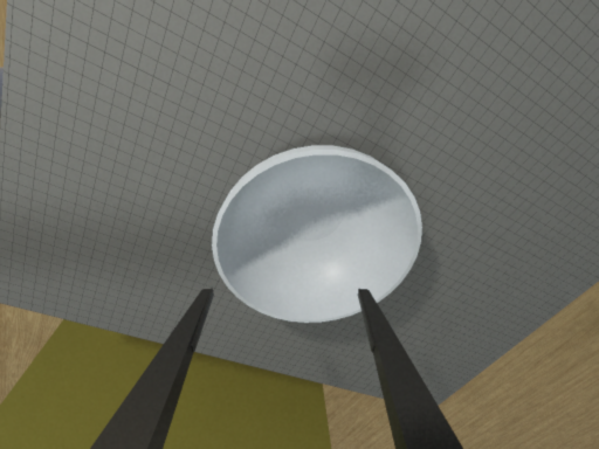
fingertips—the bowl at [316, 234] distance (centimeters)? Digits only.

12.6

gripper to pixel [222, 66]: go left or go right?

left

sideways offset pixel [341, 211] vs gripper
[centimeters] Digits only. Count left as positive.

-4.3

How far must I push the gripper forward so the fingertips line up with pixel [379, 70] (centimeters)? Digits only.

11.9

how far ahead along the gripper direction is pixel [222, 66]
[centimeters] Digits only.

11.3

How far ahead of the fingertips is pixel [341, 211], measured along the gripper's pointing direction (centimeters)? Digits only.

11.8

